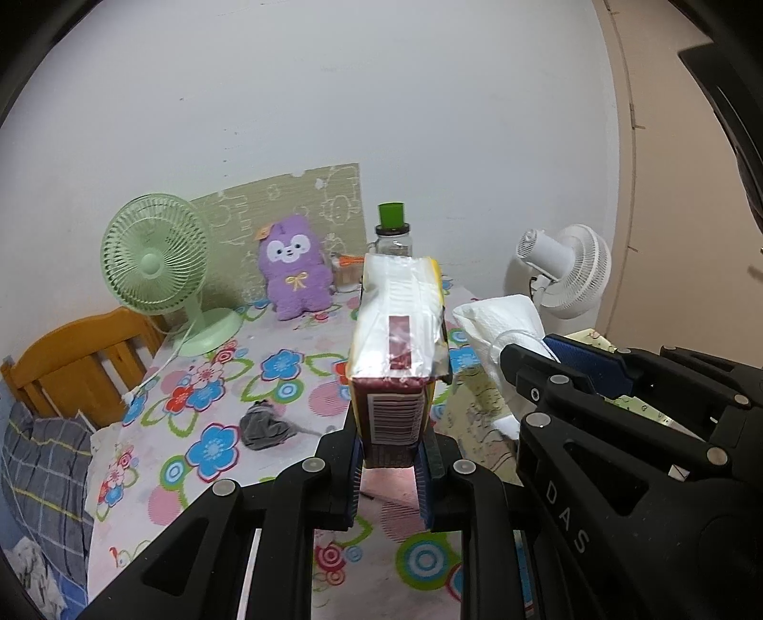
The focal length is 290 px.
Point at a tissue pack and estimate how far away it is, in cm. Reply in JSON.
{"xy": [398, 352], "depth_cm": 6.6}
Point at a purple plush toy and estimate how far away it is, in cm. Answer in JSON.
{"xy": [295, 272], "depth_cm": 55.7}
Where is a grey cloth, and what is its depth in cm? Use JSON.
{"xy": [263, 431], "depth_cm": 30.0}
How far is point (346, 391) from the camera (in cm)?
39.1
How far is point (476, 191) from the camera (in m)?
0.72
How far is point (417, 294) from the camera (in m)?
0.08
